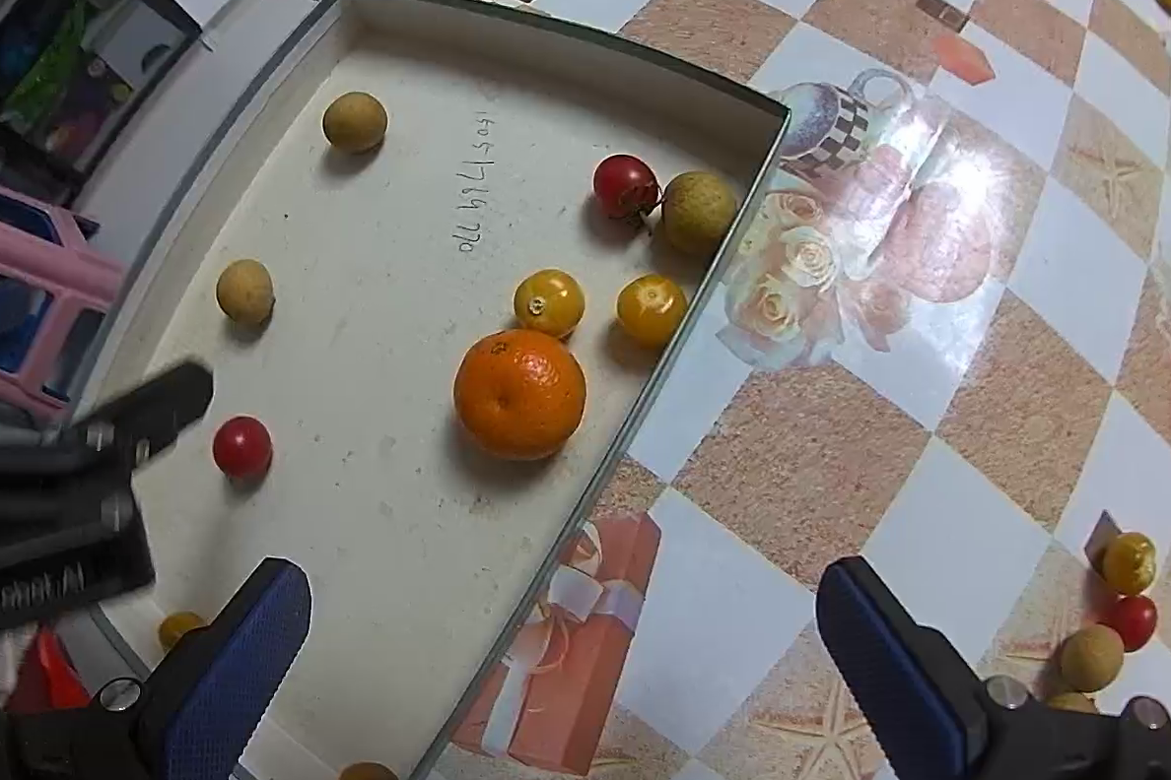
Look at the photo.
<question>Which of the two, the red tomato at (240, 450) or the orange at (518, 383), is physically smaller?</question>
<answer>the red tomato</answer>
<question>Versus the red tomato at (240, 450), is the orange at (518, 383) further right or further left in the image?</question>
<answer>right</answer>
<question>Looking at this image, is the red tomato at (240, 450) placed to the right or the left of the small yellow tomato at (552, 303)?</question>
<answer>left</answer>
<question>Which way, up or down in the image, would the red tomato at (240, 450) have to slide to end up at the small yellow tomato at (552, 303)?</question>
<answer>up</answer>
